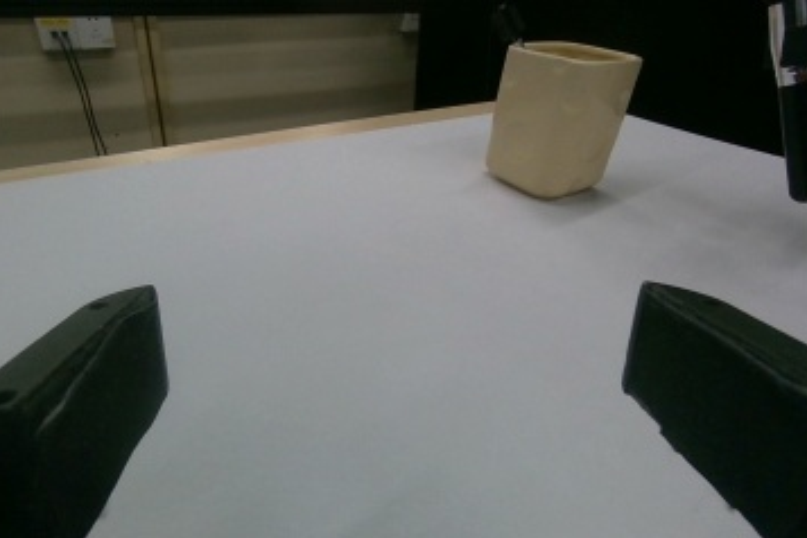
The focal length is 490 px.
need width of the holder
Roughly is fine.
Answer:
10 centimeters
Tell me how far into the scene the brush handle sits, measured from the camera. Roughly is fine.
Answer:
31 centimeters
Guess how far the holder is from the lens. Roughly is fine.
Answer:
36 centimeters
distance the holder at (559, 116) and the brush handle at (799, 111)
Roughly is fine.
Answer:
14 centimeters
